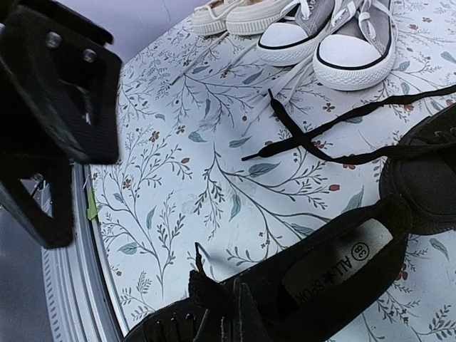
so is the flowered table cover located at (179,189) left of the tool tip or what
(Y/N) Y
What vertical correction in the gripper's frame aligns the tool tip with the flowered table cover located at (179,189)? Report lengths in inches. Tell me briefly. It's 1.8 in down in the gripper's frame.
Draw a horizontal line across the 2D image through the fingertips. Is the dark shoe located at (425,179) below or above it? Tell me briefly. In the 2D image, the dark shoe located at (425,179) is above the fingertips.
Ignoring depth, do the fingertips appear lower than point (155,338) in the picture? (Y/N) N.
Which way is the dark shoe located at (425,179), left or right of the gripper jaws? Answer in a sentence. From the hand's current position, the dark shoe located at (425,179) is to the right.
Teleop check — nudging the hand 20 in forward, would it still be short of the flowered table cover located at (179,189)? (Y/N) N
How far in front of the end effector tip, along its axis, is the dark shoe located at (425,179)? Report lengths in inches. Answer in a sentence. The forward offset of the dark shoe located at (425,179) from the gripper's fingertips along the gripper's pointing direction is 1.8 in.
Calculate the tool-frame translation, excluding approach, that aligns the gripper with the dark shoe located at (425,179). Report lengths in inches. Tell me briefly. You'd move 5.0 in right and 1.1 in up.
